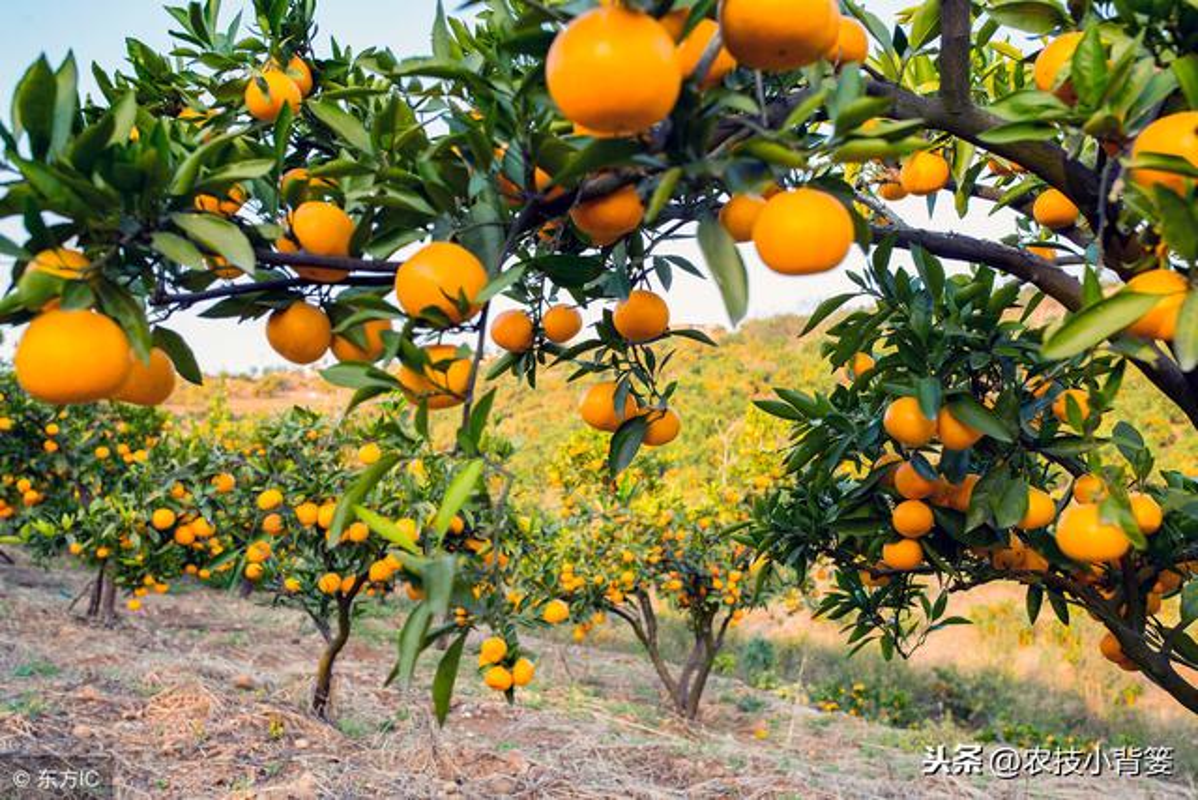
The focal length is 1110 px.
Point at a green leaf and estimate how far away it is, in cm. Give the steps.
Position in the image: (1097, 325)
Endpoints: (1041, 355), (1154, 295)
Size in pixels = sqrt((1154 - 1041)^2 + (355 - 295)^2) = 128 px
Real size: about 7.9 cm
Distance from the camera = focal length * real size / size in pixels = 1110 * 7.9 / 128 = 68.5 cm
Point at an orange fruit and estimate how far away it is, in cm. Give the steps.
Position in the image: (72, 356)
Endpoints: (14, 360), (130, 353)
Size in pixels = sqrt((130 - 14)^2 + (360 - 353)^2) = 116 px
Real size: about 6.9 cm
Distance from the camera = focal length * real size / size in pixels = 1110 * 6.9 / 116 = 66.0 cm
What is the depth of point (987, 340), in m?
0.979
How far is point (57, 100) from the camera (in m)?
0.670
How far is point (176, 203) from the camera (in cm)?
68.4
